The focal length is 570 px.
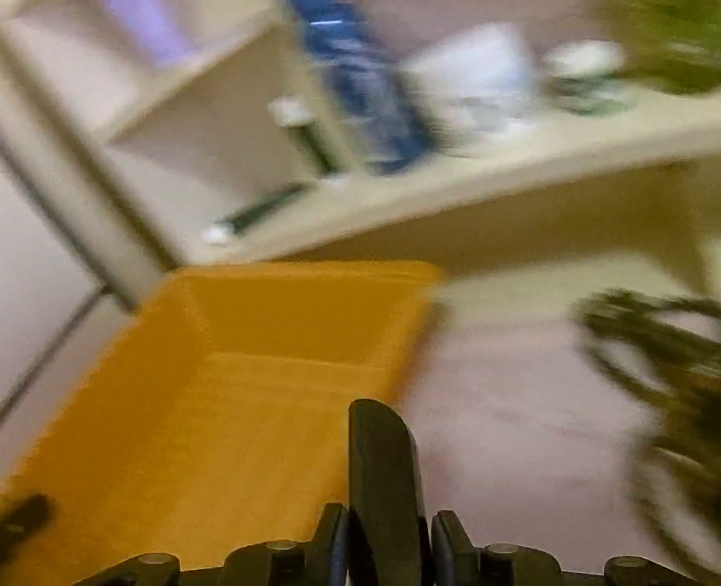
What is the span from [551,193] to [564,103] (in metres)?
0.099

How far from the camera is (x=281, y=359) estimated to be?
42.2 centimetres

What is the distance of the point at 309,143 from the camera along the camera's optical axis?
1.287 ft

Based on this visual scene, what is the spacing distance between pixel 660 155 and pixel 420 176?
0.459 feet

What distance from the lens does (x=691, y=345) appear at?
24.4 centimetres

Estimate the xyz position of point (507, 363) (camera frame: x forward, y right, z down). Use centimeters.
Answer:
(32.2, 8.3, 3.9)

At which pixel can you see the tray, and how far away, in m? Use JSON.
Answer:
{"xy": [237, 406], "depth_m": 0.398}

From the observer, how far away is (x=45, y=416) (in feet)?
1.750

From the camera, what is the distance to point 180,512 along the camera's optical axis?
34.0 centimetres

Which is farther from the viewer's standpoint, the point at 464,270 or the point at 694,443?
the point at 464,270

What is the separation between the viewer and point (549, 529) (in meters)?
0.223

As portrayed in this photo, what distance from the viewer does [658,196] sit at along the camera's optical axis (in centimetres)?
35.3

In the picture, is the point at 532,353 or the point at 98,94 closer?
the point at 532,353

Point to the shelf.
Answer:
(546, 182)

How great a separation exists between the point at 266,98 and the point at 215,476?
28.2 cm

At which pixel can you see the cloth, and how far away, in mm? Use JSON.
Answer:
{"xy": [531, 406], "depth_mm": 286}

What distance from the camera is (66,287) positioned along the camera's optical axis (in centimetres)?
57.2

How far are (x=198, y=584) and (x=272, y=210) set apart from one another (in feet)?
1.250

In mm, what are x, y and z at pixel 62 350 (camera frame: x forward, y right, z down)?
(560, -317, 51)

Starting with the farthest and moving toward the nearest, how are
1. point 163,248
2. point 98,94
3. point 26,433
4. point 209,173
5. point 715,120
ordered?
point 163,248 → point 26,433 → point 209,173 → point 98,94 → point 715,120
